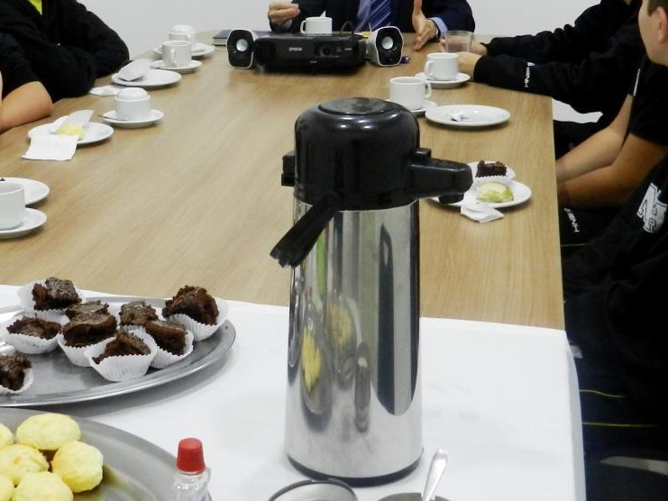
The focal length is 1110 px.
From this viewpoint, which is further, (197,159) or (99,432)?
(197,159)

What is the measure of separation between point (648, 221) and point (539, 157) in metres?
0.46

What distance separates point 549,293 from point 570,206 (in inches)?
45.6

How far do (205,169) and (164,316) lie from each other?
2.82 feet

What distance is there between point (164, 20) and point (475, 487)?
14.3 ft

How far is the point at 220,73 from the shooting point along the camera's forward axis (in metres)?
3.02

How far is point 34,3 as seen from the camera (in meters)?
3.10

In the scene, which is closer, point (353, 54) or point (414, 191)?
point (414, 191)

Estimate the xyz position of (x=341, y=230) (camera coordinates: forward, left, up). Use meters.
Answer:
(0.95, -0.01, 0.02)

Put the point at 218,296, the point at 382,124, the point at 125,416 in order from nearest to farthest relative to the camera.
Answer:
the point at 382,124, the point at 125,416, the point at 218,296

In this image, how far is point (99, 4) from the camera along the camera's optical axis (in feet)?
16.7

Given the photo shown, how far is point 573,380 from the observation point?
1.27 metres

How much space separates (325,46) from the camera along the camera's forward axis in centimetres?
296

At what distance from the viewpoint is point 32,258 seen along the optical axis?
1581 mm

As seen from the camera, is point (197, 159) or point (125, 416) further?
point (197, 159)

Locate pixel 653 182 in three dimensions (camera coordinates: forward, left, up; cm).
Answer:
(188, -52, 11)

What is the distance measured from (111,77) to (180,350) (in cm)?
190

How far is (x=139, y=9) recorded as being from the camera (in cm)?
508

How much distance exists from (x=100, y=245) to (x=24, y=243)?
0.38 ft

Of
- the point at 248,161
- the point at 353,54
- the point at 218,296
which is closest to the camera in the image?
the point at 218,296

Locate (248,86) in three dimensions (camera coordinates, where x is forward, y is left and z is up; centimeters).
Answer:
(285, 22, 42)

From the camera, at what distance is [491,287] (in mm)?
1506

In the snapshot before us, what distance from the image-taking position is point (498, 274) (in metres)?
1.56
